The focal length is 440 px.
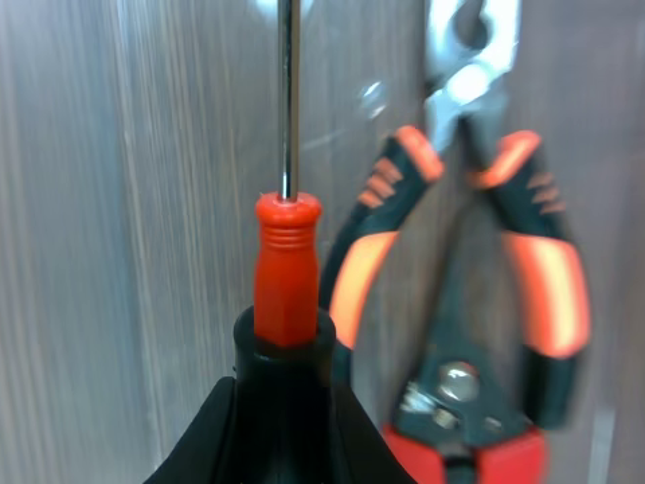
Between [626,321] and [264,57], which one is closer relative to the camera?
[264,57]

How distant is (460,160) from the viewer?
0.14m

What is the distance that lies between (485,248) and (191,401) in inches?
4.48

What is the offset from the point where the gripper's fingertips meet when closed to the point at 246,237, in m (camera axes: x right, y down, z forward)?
(-0.016, -0.036, 0.047)

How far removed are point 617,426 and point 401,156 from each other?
124mm

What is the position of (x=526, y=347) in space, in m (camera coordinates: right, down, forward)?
(0.065, 0.034, 0.147)

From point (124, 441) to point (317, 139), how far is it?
13.0cm

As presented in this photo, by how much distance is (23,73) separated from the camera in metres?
0.13

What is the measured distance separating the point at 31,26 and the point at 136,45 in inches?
1.33

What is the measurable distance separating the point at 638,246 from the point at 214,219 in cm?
13.6

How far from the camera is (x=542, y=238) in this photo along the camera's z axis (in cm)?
12.9

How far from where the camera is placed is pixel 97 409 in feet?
0.50

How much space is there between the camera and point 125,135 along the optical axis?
13.4 cm

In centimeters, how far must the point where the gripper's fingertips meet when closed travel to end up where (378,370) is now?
6.5

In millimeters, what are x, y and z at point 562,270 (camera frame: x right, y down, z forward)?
(68, 8, 131)

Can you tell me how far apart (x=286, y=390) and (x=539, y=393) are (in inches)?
4.11

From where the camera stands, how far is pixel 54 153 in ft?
0.44

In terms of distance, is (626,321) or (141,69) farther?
(626,321)

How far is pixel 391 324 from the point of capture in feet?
0.49

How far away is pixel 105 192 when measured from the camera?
137 millimetres

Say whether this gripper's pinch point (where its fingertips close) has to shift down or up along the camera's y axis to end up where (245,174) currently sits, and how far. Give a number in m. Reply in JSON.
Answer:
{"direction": "up", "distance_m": 0.056}

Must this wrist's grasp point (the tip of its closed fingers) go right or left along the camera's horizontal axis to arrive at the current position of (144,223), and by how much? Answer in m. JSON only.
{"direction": "left", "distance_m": 0.050}

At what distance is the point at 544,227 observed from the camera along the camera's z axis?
5.06 inches

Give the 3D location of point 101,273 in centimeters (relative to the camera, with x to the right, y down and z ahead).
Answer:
(-7.6, 1.1, 14.2)
